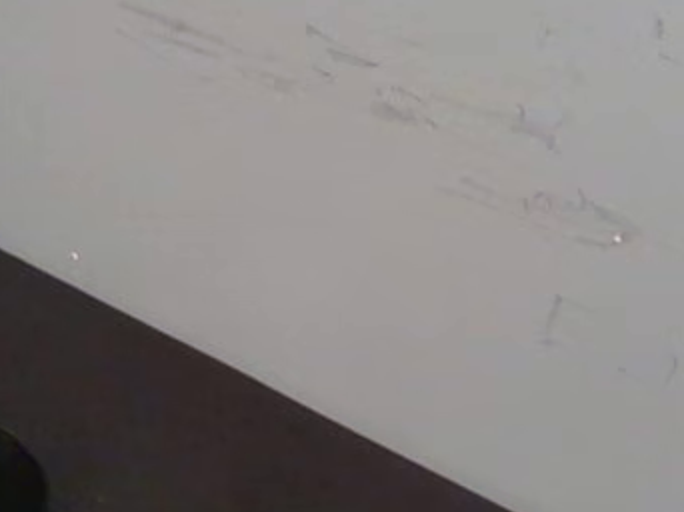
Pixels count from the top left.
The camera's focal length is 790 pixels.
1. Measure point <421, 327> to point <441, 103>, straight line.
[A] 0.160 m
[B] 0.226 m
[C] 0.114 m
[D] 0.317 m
C
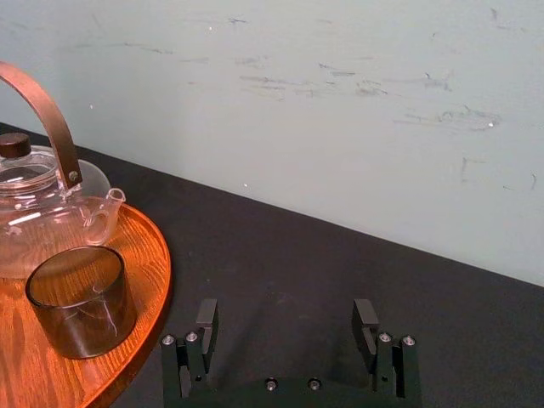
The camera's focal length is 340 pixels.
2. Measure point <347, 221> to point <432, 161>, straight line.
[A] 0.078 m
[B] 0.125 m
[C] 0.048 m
B
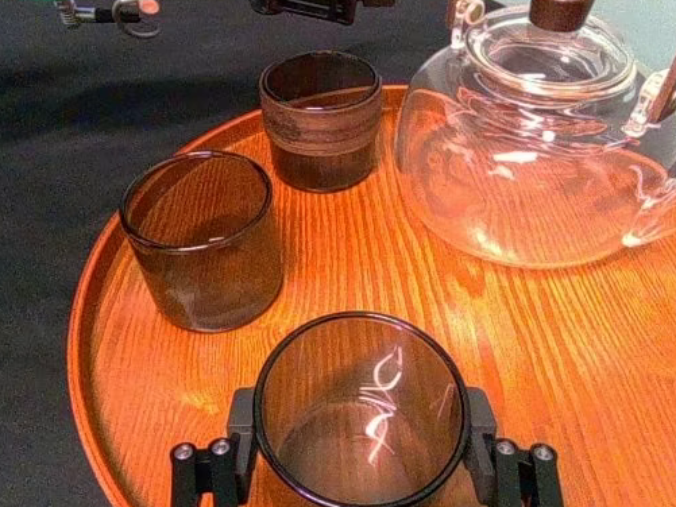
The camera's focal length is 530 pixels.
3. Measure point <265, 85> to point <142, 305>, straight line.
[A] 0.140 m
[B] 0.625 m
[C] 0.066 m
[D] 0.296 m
A
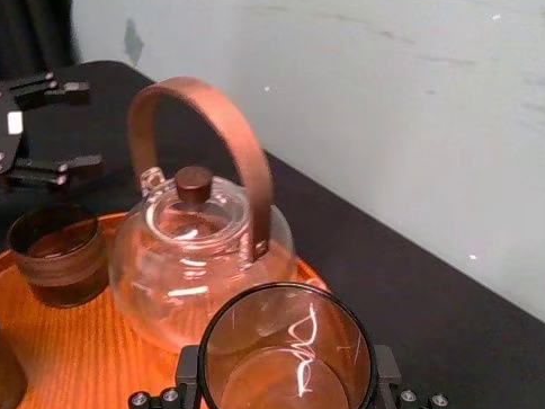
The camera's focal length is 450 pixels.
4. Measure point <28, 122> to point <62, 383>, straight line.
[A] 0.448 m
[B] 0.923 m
A
